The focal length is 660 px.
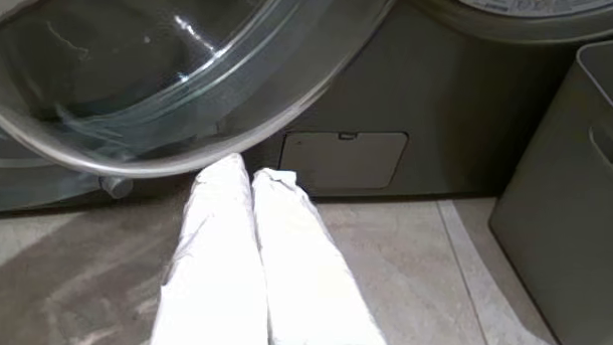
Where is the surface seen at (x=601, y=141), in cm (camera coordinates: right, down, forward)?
(30.9, -3.1, 76.0)

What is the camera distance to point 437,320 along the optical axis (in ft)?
2.829

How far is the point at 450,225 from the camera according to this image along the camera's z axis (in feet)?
3.188

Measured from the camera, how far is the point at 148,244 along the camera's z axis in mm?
864

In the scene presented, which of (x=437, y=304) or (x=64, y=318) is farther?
(x=437, y=304)

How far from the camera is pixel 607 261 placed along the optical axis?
763mm

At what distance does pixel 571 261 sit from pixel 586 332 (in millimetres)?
89

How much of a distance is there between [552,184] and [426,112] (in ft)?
0.553

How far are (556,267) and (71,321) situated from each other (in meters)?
0.600

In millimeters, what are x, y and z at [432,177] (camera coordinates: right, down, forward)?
(170, 9, 950)

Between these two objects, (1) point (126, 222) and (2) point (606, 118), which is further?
(1) point (126, 222)

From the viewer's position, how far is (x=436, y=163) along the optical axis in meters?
0.929

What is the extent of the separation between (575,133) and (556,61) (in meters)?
0.097

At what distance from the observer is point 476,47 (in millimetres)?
791

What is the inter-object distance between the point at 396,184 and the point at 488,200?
0.524 feet

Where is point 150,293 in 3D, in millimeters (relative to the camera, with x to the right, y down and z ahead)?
(-203, 157, 820)

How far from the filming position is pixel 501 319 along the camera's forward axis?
2.894ft

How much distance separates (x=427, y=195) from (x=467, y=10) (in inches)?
12.12

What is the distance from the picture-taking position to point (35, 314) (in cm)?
76.6

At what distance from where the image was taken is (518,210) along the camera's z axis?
90.4 centimetres

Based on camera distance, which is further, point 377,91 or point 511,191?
point 511,191
